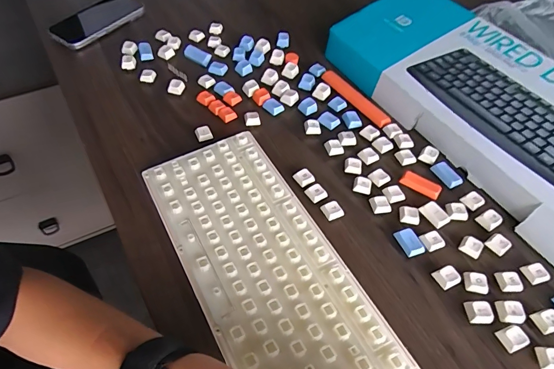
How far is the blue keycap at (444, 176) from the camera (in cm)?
40.6
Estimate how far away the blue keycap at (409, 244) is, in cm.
35.9
